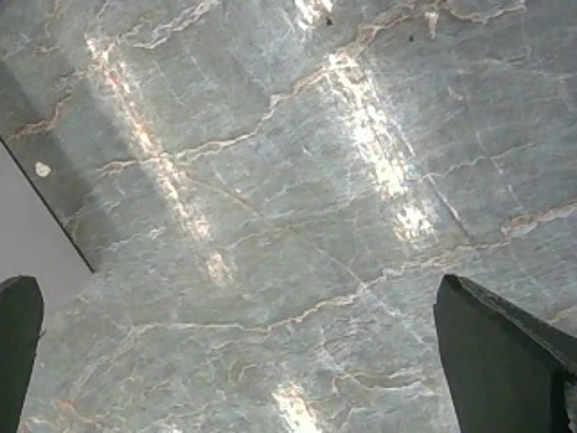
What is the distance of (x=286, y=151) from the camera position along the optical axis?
0.735 feet

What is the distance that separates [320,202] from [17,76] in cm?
11.9

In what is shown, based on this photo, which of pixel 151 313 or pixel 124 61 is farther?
pixel 151 313

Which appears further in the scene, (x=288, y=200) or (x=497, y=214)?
(x=288, y=200)

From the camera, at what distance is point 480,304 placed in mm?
126

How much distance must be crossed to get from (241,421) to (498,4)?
0.642ft

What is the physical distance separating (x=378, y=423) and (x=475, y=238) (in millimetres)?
91

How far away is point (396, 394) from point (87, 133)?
0.479 feet

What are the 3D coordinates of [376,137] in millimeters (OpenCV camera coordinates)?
(26, -24, 211)

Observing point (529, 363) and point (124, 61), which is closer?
point (529, 363)

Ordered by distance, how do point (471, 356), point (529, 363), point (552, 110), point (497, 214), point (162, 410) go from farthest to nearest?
point (162, 410) > point (497, 214) > point (552, 110) > point (471, 356) > point (529, 363)

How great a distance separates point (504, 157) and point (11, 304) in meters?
0.137

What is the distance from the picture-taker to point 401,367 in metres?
0.251

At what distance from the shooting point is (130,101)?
23.5 cm

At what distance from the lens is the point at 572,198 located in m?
0.199

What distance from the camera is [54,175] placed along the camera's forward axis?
26.5cm

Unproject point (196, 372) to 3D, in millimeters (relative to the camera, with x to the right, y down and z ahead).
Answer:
(-38, 64, 291)

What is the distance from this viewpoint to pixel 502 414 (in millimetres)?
115

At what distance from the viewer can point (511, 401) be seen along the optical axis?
0.366 feet

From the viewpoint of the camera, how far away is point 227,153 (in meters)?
0.232

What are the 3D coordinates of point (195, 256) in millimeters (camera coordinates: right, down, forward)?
(-35, 14, 259)

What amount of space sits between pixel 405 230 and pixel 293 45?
6.7 cm

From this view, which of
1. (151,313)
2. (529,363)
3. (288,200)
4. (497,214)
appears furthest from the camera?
(151,313)
